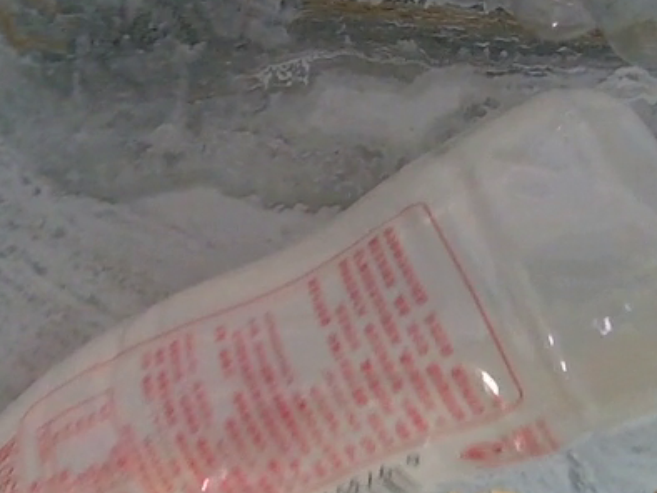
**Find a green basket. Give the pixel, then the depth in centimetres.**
Can't see any green basket.

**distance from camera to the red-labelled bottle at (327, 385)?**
10.0 cm.

